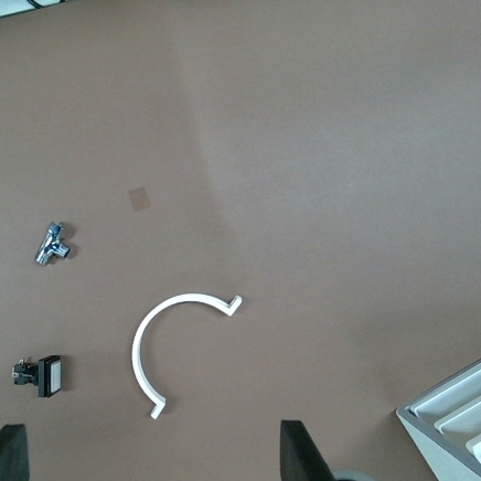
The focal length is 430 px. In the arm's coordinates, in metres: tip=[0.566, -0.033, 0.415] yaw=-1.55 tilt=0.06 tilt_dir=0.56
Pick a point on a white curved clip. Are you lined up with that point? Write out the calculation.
White curved clip: pixel (200, 298)
Where the gripper would land: (185, 303)
Error right in the picture ≈ 0.020 m
Error up in the picture ≈ 0.008 m
Picture right, in the arm's axes = (cos(yaw), sin(yaw)) = (cos(-1.55), sin(-1.55)) = (0.021, -1.000)
Picture up, in the arm's axes = (-sin(yaw), cos(yaw)) = (1.000, 0.021)
Move = error right * picture right + error up * picture up = 0.020 * (0.021, -1.000) + 0.008 * (1.000, 0.021) = (0.008, -0.020) m
Goal = tip + move = (0.566, -0.033) + (0.008, -0.020) = (0.574, -0.053) m
Distance to move = sqrt(0.008^2 + (-0.020)^2) = 0.022 m
Lined up (within 0.02 m)? 0.022 >= 0.02, so no
